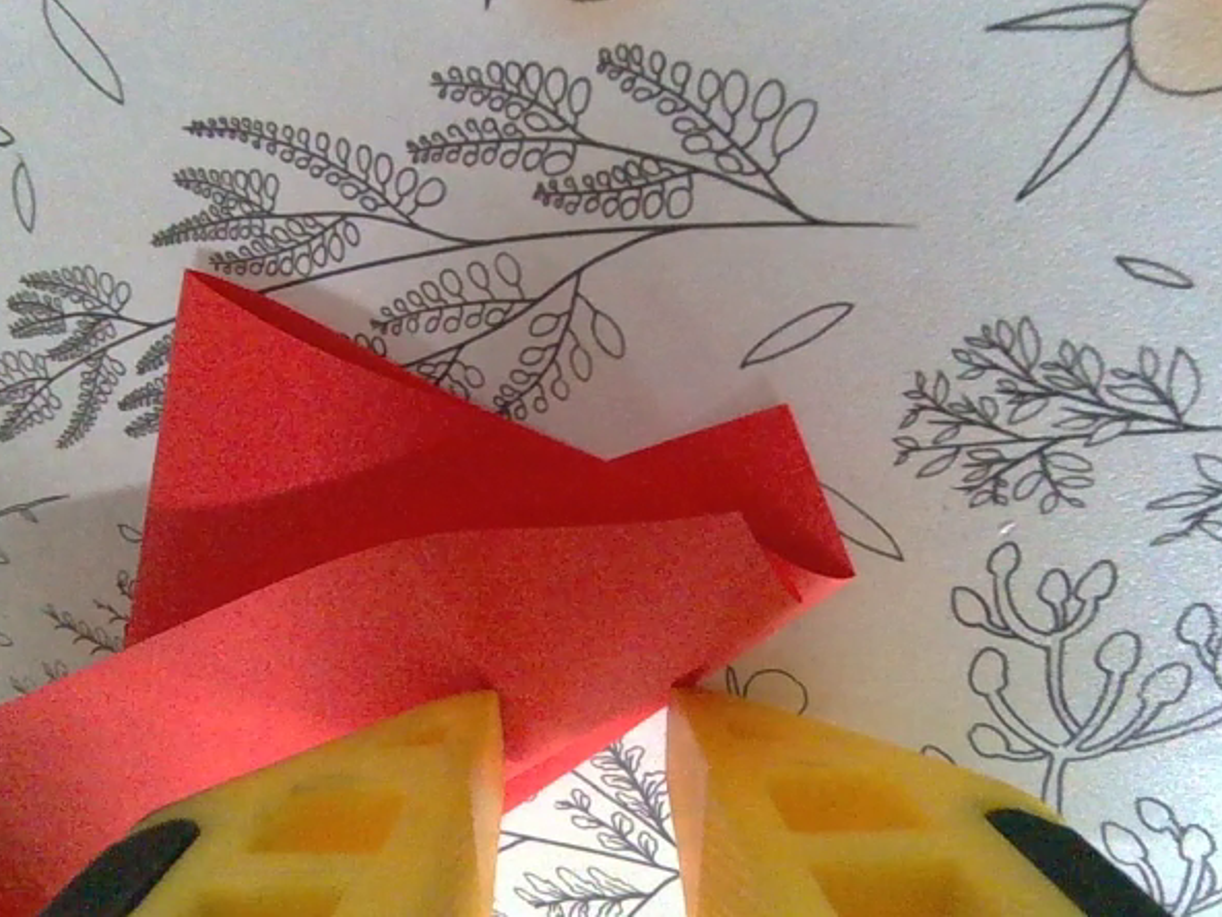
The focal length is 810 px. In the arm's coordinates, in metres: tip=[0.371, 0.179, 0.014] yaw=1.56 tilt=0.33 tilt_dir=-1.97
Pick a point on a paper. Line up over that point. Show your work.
Paper: at (428, 546)
Spot straight below the gripper: (588, 728)
Error right in the image ~ -0.015 m
Error up in the image ~ 0.024 m
Image right, in the arm's axes = (cos(yaw), sin(yaw)) = (cos(1.56), sin(1.56)) = (0.011, 1.000)
Image up, in the arm's axes = (-sin(yaw), cos(yaw)) = (-1.000, 0.011)
Move = error right * image right + error up * image up = -0.015 * (0.011, 1.000) + 0.024 * (-1.000, 0.011) = (-0.024, -0.015) m
Goal = tip + move = (0.371, 0.179) + (-0.024, -0.015) = (0.347, 0.164) m
Distance to move = sqrt((-0.024)**2 + (-0.015)**2) = 0.028 m
Lined up to begin with (within 0.02 m)? 0.028 >= 0.02, so no
